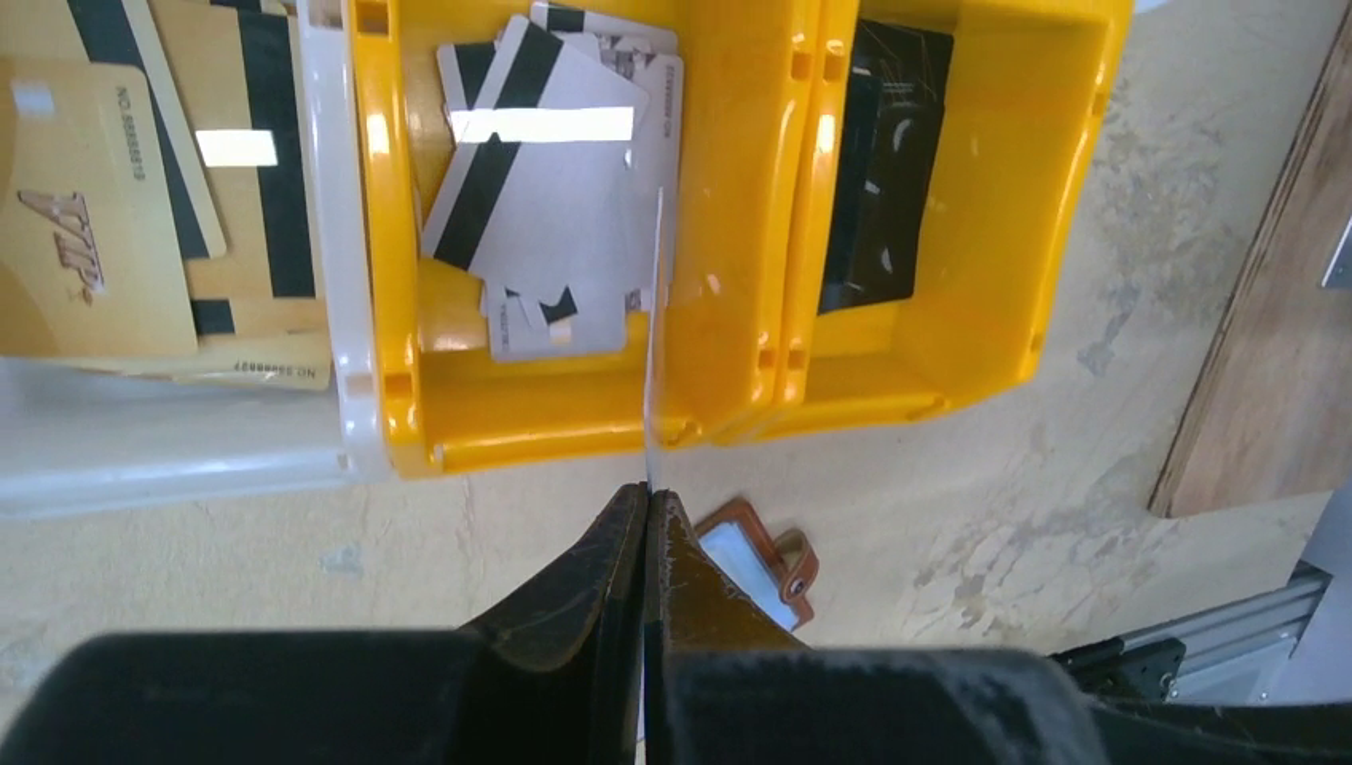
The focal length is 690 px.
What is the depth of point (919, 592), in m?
0.432
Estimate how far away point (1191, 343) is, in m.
0.438
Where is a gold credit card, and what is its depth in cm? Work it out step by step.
Pixel: (91, 266)
Opposite edges: (98, 64), (98, 356)
Size in pixels = 356 - 64 = 292 px
True size ≈ 8.9 cm
Depth = focal length · true size / size in pixels = 690 · 8.9 / 292 = 21.0 cm
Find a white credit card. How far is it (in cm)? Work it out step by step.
Pixel: (538, 174)
Opposite edges: (514, 289), (592, 59)
Size in pixels = √((592 - 514)² + (289 - 59)²) = 243 px
True size ≈ 8.7 cm
Depth = focal length · true size / size in pixels = 690 · 8.7 / 243 = 24.7 cm
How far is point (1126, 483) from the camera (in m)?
0.470
